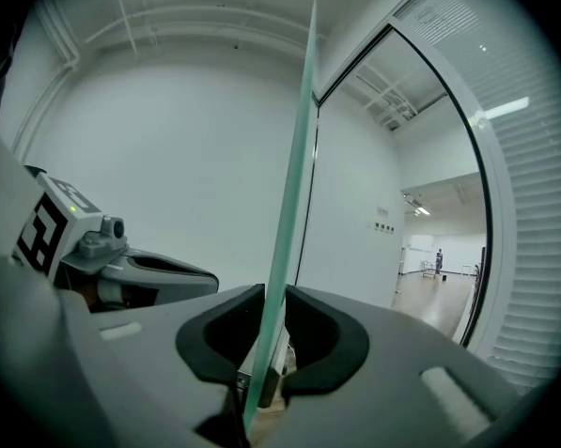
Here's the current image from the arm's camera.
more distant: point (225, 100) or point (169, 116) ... Point (225, 100)
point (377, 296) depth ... 164.4 centimetres
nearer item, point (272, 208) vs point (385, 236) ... Point (272, 208)
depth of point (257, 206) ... 106.5 centimetres
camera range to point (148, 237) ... 80.1 centimetres
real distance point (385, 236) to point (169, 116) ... 269.5 centimetres
